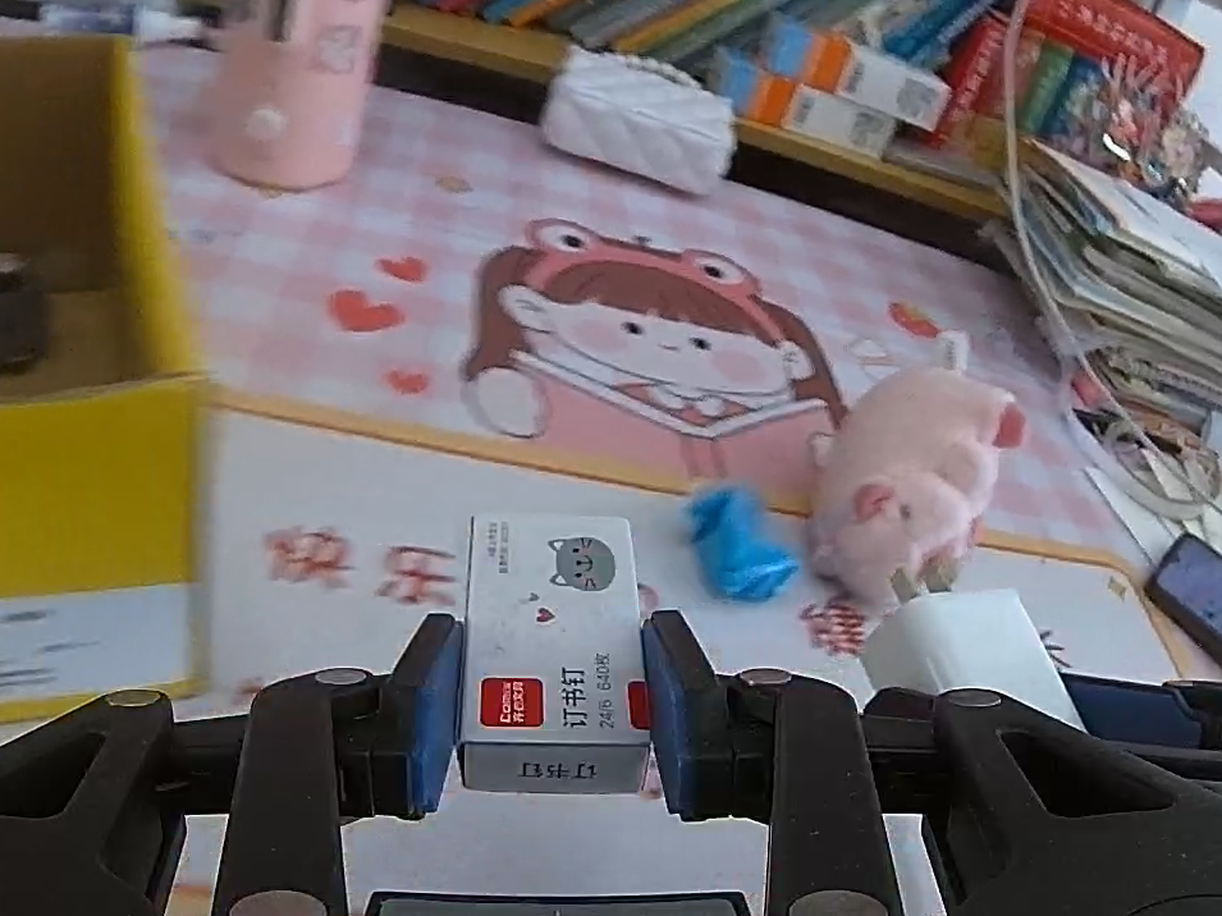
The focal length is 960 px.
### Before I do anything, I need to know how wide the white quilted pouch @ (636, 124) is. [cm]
About 12.6 centimeters.

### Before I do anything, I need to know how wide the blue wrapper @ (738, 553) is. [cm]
About 3.1 centimeters.

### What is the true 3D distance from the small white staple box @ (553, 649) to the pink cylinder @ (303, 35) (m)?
Roughly 0.390 meters.

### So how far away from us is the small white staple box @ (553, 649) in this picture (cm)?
13.4 centimeters or so.

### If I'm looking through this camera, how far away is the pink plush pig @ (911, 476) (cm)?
The pink plush pig @ (911, 476) sits about 34.6 centimeters away.

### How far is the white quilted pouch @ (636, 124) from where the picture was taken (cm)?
It's 59.2 centimeters away.

